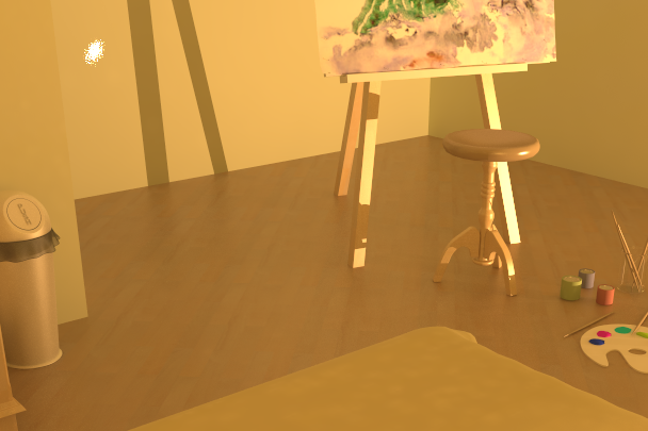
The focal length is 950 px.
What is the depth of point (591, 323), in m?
3.253
